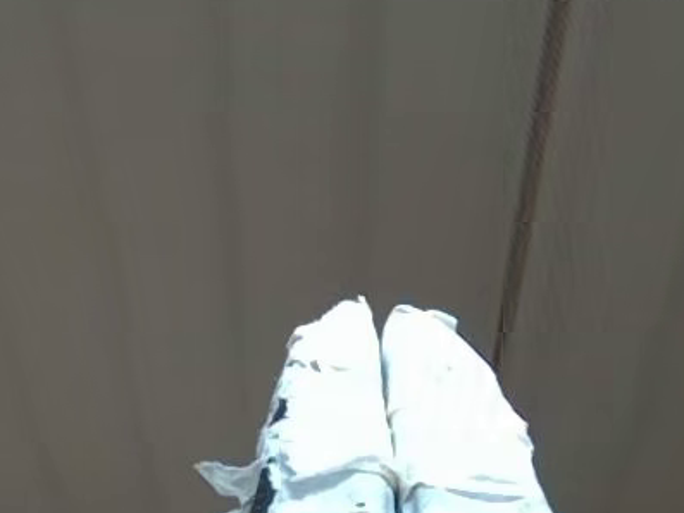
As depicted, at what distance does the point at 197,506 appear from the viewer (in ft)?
1.697

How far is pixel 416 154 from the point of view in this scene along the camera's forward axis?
1.235ft

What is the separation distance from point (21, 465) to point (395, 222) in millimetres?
221

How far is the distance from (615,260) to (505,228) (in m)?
0.042

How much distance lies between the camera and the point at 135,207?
1.295 feet

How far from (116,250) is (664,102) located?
0.629ft

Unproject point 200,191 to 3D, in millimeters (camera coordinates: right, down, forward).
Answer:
(-49, -21, 390)

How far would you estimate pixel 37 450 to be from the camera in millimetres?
490

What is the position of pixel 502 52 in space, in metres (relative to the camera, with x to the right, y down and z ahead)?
(0.047, -0.059, 0.350)

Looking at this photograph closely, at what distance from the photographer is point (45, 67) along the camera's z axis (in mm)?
359

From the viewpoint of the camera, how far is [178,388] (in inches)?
18.07

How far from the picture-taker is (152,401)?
465 millimetres

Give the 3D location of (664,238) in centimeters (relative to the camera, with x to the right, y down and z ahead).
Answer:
(11.0, -0.5, 39.7)

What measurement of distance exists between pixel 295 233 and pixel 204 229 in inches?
1.27

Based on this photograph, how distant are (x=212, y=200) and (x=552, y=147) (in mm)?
114

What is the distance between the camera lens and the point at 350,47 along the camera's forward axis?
1.151ft

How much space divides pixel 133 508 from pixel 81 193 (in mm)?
189

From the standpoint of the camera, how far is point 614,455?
47.7 cm
